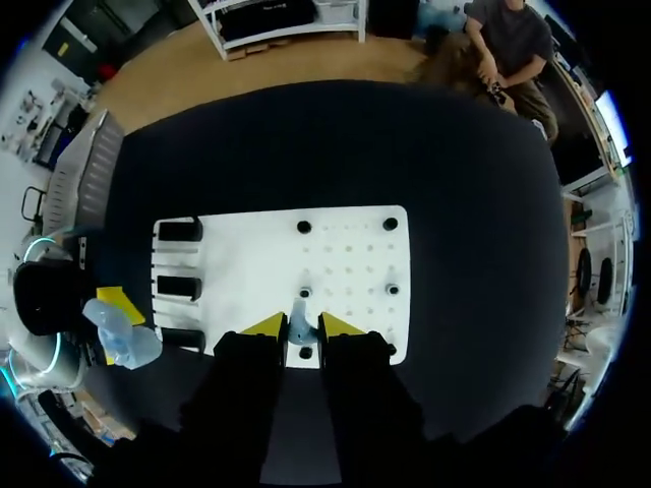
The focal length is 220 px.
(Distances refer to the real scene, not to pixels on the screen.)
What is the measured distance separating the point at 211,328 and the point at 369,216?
20.5 cm

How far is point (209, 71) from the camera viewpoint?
4.180 feet

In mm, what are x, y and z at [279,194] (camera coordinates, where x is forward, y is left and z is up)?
(219, 34, 45)

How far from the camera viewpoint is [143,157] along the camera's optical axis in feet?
0.850

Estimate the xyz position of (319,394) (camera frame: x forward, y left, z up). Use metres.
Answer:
(0.186, -0.009, -0.169)

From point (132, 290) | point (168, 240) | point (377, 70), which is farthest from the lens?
point (377, 70)

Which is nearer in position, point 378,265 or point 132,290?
point 378,265

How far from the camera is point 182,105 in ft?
4.054

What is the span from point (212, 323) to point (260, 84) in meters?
1.502

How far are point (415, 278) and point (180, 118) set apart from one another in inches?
15.60

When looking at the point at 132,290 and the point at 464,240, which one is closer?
the point at 464,240

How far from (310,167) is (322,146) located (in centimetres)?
2.9

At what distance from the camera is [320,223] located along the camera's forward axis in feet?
0.677

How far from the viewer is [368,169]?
21.3cm

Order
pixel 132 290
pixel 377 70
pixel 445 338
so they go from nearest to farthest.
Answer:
pixel 445 338
pixel 132 290
pixel 377 70

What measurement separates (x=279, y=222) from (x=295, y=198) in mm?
29

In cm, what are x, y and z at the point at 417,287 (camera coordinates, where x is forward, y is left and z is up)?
(19.1, -10.5, -4.9)

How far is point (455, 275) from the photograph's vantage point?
0.188 m

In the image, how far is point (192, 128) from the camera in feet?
0.825

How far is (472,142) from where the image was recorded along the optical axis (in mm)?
203

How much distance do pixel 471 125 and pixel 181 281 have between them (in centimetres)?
41.0

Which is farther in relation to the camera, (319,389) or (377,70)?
(377,70)

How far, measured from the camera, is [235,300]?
0.204m
